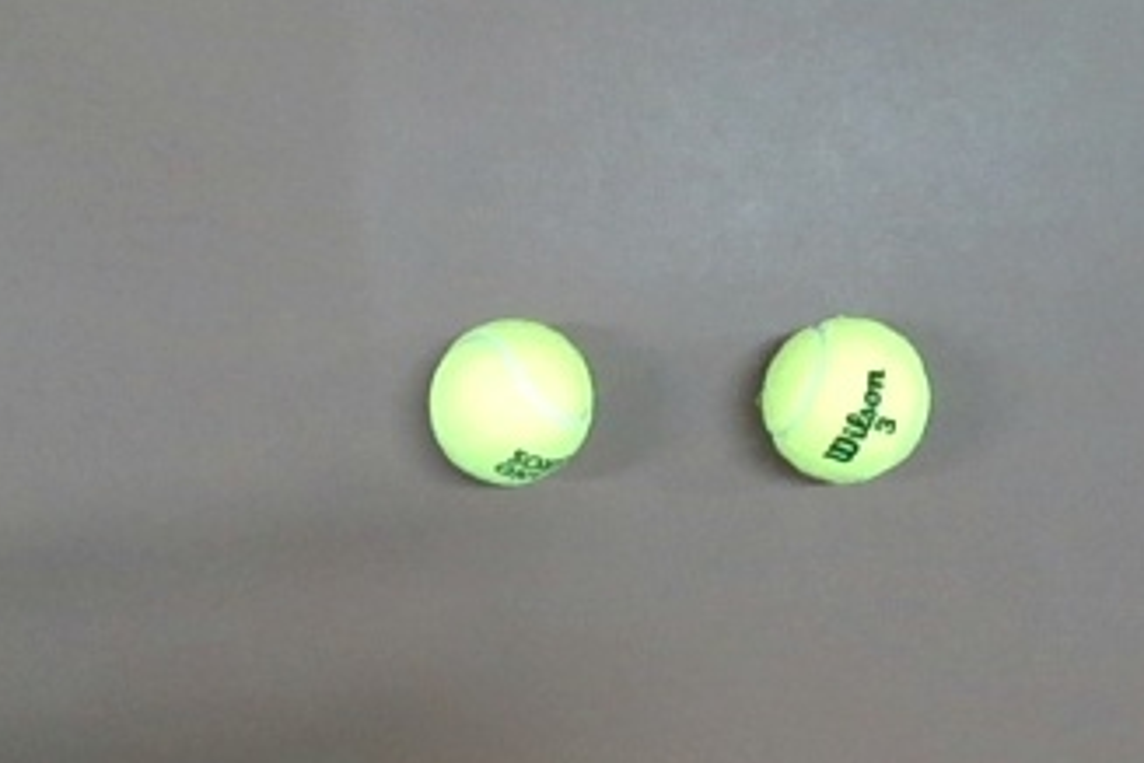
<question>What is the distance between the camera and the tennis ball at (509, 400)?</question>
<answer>53.4 cm</answer>
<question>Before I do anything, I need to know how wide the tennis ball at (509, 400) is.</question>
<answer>6.5 cm</answer>
